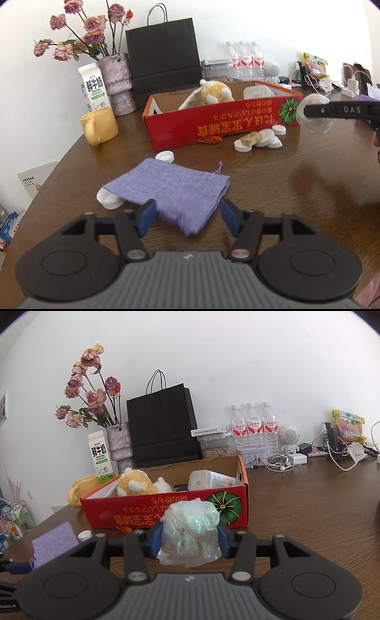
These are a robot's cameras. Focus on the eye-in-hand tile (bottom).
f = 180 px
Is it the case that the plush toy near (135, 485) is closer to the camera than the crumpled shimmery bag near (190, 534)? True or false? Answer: false
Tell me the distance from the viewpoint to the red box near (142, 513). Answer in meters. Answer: 0.286m
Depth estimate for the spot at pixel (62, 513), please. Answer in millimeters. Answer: 452mm
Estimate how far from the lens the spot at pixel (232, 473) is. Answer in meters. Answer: 0.459m
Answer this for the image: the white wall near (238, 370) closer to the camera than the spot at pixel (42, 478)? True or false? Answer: true
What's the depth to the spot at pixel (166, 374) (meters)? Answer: 0.649m
